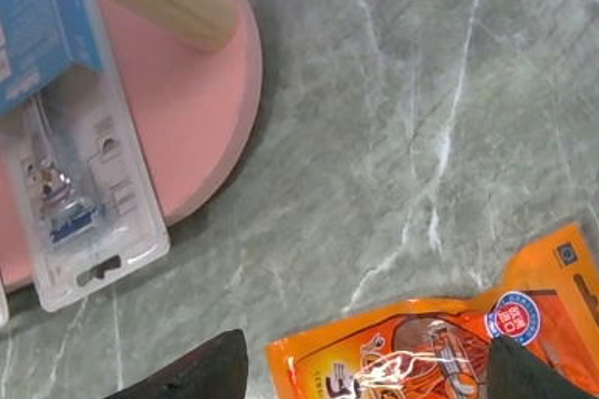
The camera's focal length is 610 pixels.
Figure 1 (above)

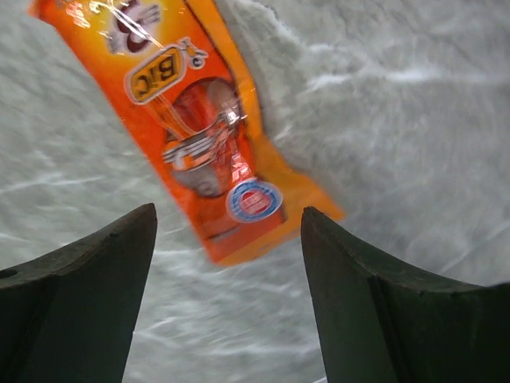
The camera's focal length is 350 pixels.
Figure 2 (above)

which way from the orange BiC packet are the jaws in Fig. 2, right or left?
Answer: right
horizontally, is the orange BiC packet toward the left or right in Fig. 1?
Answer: right
